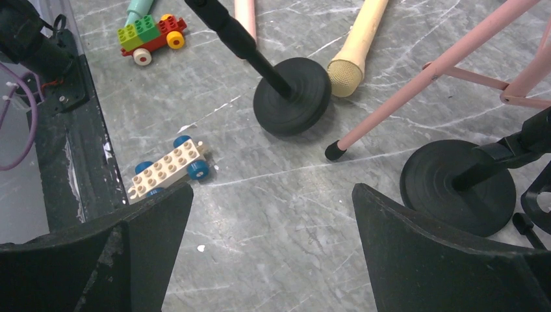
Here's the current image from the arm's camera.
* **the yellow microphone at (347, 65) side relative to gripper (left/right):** Right
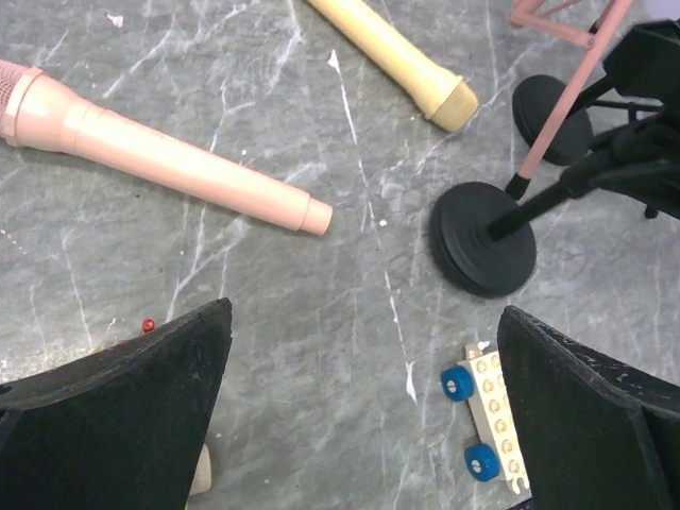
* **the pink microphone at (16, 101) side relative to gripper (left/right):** Left
